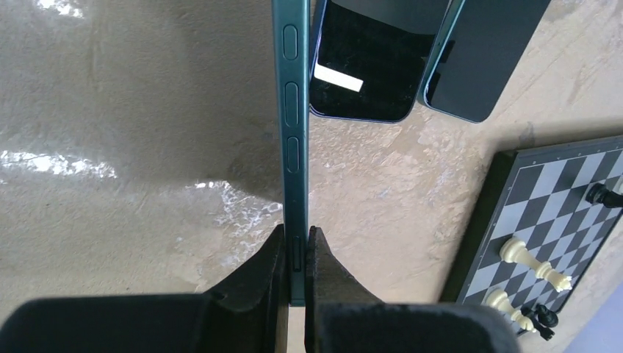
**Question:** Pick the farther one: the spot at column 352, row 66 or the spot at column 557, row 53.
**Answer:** the spot at column 557, row 53

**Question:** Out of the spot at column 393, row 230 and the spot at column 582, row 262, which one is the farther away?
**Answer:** the spot at column 582, row 262

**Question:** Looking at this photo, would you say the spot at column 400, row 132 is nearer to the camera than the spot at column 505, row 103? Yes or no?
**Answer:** yes

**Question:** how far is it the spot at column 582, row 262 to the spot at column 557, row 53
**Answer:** about 359mm

